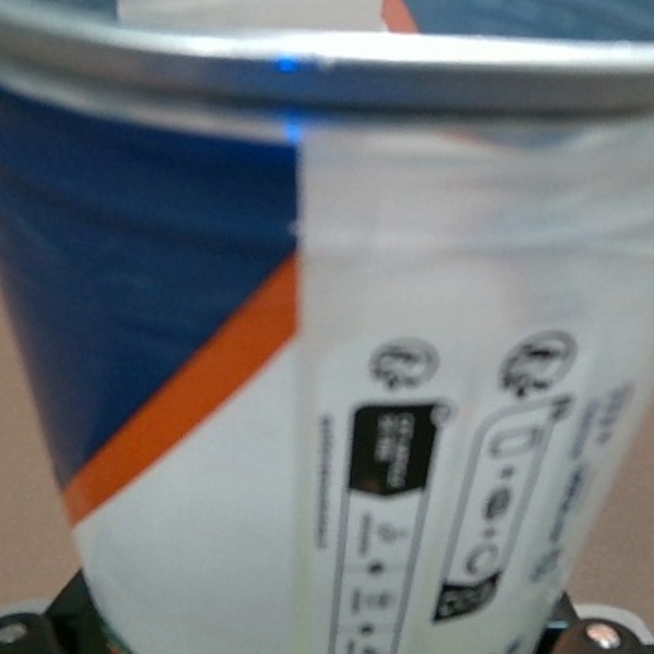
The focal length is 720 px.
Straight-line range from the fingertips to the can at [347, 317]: 119 millimeters.
